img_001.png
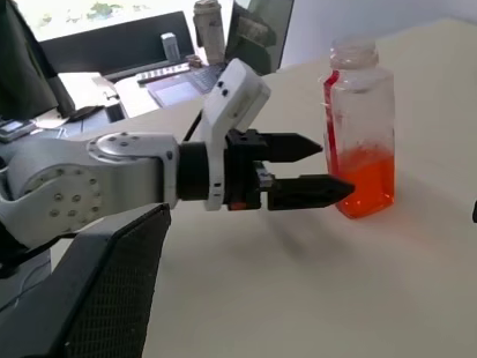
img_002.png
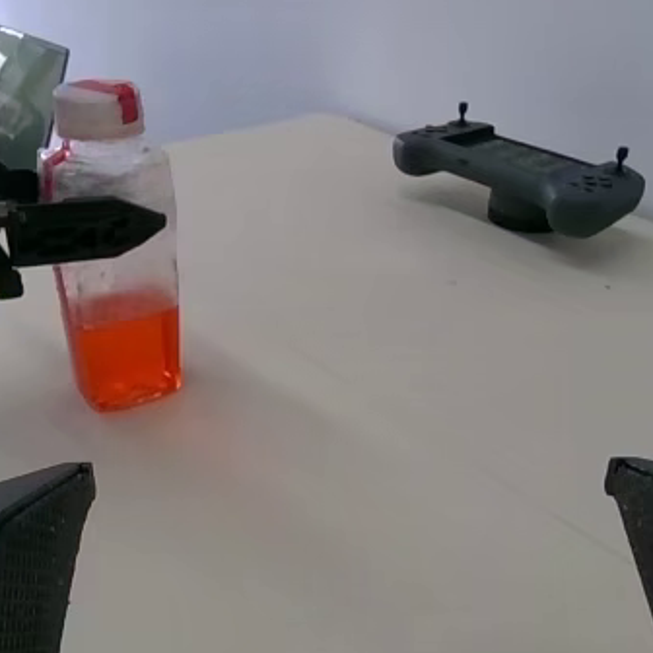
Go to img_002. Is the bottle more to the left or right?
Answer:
Left
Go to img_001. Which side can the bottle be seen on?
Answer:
Right
